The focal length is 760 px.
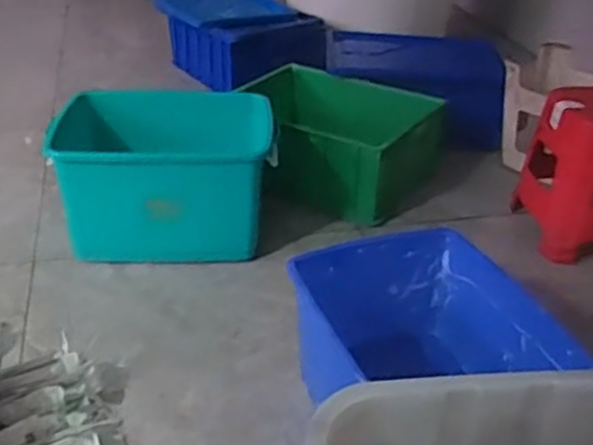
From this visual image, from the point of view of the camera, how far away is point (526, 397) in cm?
82.7

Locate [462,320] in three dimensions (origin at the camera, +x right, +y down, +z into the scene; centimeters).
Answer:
(30.8, 17.8, 141.5)

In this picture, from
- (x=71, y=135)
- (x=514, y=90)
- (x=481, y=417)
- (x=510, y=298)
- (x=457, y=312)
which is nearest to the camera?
(x=481, y=417)

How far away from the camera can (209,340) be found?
1.53m

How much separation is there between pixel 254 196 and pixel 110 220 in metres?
0.32

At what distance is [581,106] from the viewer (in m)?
1.71

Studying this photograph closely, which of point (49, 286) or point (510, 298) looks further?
point (49, 286)

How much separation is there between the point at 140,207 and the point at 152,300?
7.91 inches

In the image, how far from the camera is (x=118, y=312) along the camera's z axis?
5.314 ft

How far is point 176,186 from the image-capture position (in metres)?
1.64

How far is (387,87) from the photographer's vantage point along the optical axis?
2.09m

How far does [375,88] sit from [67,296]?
38.73 inches

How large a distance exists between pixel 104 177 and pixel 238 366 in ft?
1.65

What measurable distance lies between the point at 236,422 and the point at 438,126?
1.09 m

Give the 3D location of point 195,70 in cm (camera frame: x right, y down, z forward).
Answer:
(-35.3, -53.4, 264.0)

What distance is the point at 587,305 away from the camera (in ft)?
5.34

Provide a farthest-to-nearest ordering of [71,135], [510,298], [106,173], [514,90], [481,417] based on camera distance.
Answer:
1. [514,90]
2. [71,135]
3. [106,173]
4. [510,298]
5. [481,417]

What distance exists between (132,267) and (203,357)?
0.35 metres

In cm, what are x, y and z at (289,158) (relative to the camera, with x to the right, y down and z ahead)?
(-1.7, -17.0, 198.6)

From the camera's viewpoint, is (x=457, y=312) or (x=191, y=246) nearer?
(x=457, y=312)

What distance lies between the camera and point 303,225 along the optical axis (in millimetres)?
2014

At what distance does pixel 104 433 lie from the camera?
0.55 m

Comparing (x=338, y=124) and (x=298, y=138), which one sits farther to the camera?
(x=338, y=124)
